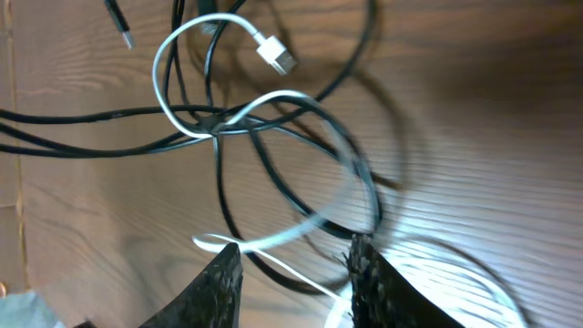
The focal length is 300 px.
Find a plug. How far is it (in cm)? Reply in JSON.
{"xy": [271, 50], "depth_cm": 21.0}
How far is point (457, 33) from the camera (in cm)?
15.1
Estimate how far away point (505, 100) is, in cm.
14.2
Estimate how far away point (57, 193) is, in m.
0.533
